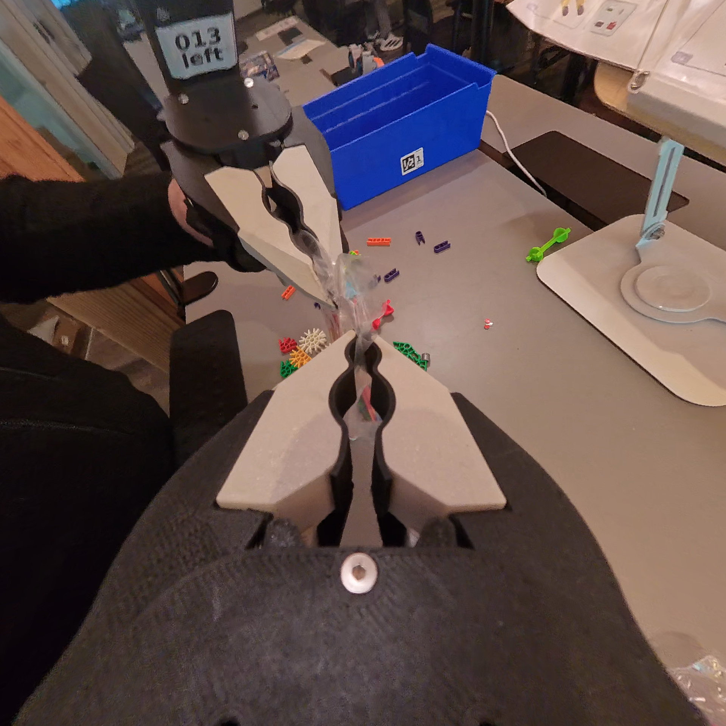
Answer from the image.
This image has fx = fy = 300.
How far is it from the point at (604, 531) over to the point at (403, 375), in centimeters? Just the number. 26.6
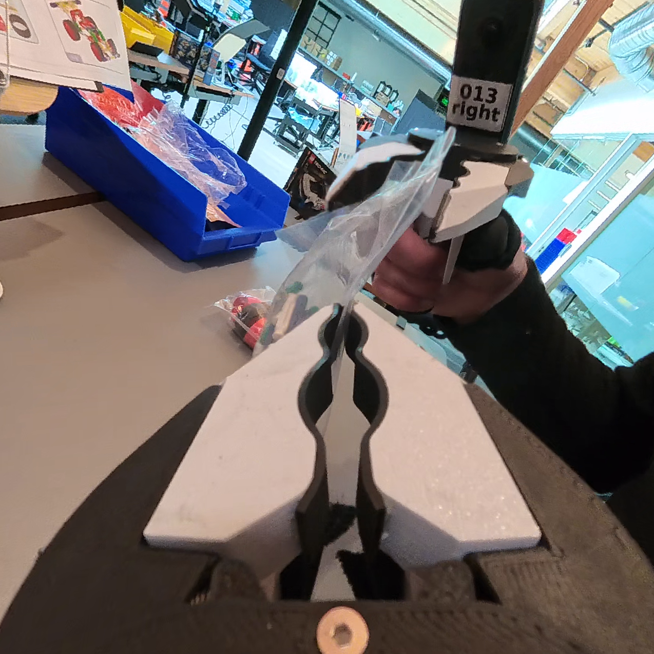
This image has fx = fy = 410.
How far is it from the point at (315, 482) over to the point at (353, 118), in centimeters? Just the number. 246.6
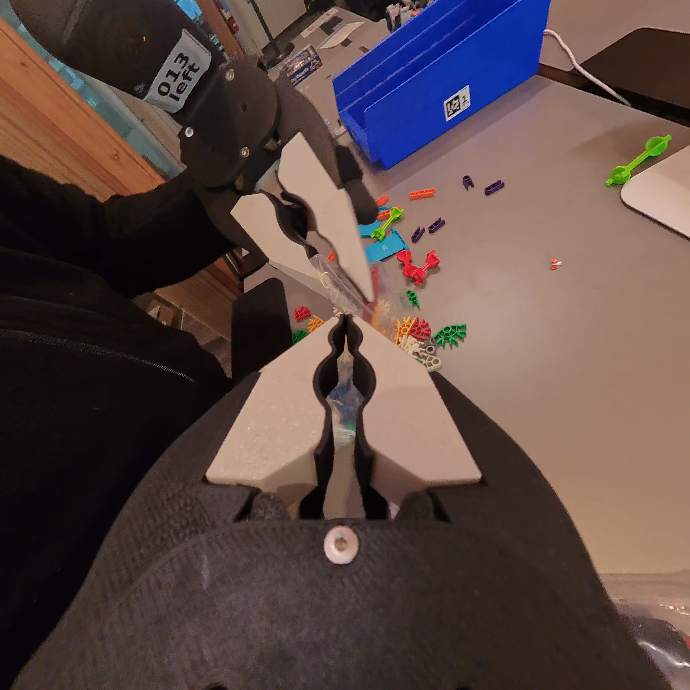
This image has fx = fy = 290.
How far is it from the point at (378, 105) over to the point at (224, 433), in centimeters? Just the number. 51.5
